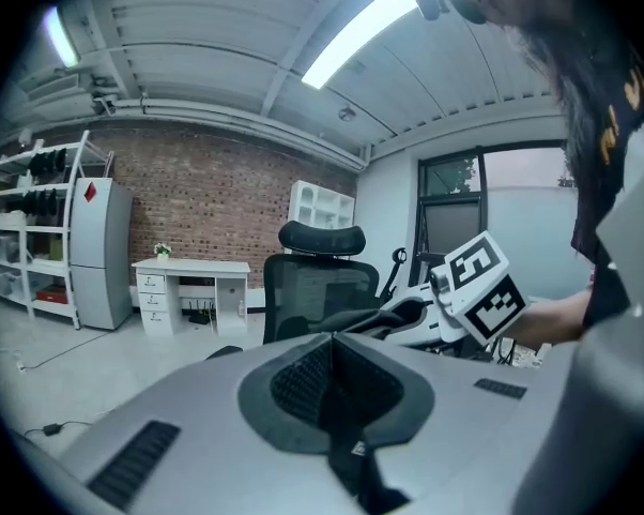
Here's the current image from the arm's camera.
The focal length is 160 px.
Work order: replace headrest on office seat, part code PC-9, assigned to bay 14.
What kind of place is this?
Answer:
It is an indoor room with a brick wall, shelves, a desk and office seating.
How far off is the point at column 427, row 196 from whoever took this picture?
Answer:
1.97 metres
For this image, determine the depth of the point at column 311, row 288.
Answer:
0.73 metres
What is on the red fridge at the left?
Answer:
The fridge is light grey, not red; it has a red diamond-shaped sticker.
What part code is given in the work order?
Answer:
The part code given is PC-9.
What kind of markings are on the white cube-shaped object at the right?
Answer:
Black and white square marker patterns
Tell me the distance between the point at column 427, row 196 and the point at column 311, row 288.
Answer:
2.24 metres
